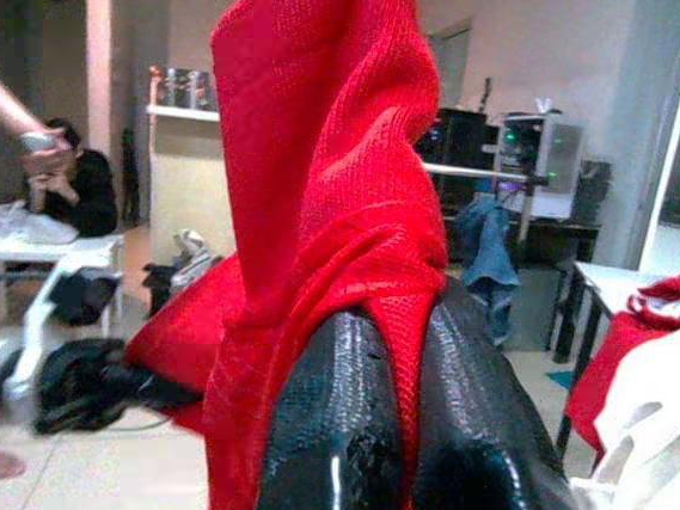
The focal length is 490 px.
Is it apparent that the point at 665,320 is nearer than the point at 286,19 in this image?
No

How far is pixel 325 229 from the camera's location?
8.7cm

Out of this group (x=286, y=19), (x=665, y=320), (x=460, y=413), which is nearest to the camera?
(x=460, y=413)

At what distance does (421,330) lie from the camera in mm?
69

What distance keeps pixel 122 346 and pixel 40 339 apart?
0.163ft

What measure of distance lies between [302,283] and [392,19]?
5.7cm

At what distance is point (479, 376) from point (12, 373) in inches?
13.34

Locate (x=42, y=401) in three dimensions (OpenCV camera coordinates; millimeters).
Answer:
(-190, 94, 312)

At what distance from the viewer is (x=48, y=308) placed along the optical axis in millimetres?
320

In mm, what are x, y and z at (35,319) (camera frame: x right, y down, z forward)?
(-198, 42, 317)

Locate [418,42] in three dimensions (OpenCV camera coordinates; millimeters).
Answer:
(17, -45, 100)

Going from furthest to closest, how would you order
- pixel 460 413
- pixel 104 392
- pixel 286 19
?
pixel 104 392, pixel 286 19, pixel 460 413

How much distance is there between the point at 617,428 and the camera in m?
0.464

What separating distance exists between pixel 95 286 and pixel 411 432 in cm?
32.0

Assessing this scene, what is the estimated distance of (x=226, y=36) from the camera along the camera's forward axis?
0.117 meters

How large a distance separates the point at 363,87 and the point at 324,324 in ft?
0.179

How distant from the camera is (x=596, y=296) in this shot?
0.905 metres

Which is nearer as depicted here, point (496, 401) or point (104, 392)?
point (496, 401)

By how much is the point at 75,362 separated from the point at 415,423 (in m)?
0.324

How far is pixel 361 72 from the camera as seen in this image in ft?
0.329

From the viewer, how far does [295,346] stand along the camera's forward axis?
0.269ft

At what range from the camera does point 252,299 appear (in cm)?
13.4

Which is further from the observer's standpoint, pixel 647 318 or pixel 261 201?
pixel 647 318
